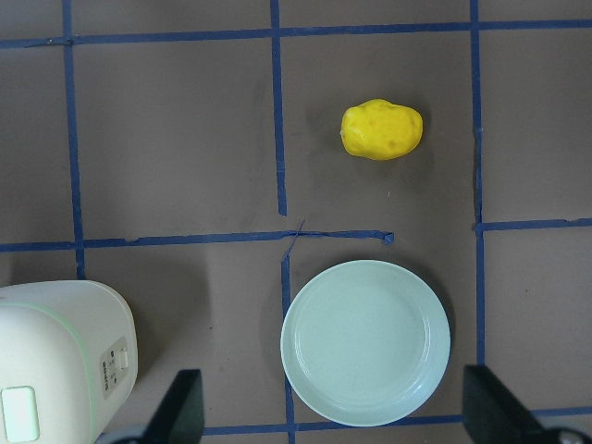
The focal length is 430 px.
Point (425, 229) has a depth from the camera of 52.4cm.
Point (134, 393) and point (104, 125) sit about 32.8cm from each other.
The distance separating point (360, 240) and point (75, 210) is roughly 34.5cm.
Point (134, 393) is at a depth of 52.8cm.
Point (438, 316) has a depth from the camera of 51.5cm.
The depth at point (480, 162) is 52.1cm.
The distance from point (438, 316) to point (480, 162) is 19.3cm.
